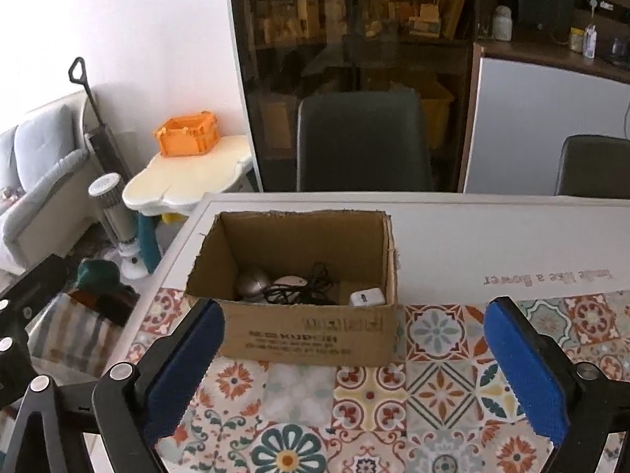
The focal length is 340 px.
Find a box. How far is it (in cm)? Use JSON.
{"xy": [281, 242], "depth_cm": 45.6}
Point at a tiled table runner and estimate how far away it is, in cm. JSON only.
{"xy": [434, 426], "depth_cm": 33.0}
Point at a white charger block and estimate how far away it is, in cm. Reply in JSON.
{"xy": [371, 293], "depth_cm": 43.7}
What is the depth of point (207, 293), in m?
0.38
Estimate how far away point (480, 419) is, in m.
0.33
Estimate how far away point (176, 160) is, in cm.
142.8
